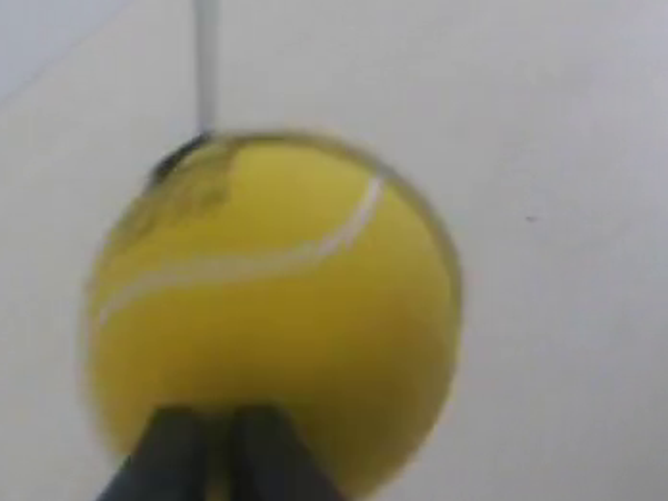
How far would I have to move to get from point <31, 70> to point <361, 127> in a straight line? Answer in metres.
Answer: 0.244m
Point <429, 93> and the yellow tennis ball near <271, 310>: distance? Answer in metres.
Answer: 0.421m
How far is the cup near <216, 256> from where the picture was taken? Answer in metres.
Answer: cup not visible
